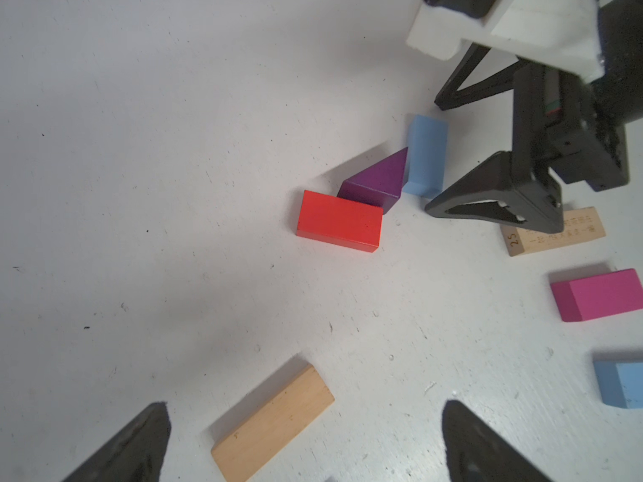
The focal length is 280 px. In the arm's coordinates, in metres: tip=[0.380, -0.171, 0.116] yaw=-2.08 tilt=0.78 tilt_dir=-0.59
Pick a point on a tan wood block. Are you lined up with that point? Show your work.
Tan wood block: at (573, 235)
Where the gripper would land, going straight down: (272, 369)
Offset right in the picture ≈ 0.235 m
Offset up in the picture ≈ 0.090 m
Picture right, in the arm's axes = (cos(yaw), sin(yaw)) = (cos(-2.08), sin(-2.08)) = (-0.487, -0.873)
Picture up, in the arm's axes = (-sin(yaw), cos(yaw)) = (0.873, -0.487)
Move = offset right × picture right + offset up × picture up = 0.235 × (-0.487, -0.873) + 0.090 × (0.873, -0.487) = (-0.036, -0.249) m
Goal = tip + move = (0.380, -0.171) + (-0.036, -0.249) = (0.344, -0.420) m
Length of the move = √((-0.036)² + (-0.249)²) = 0.252 m
Lined up (within 0.02 m)? 0.252 ≥ 0.02, so no
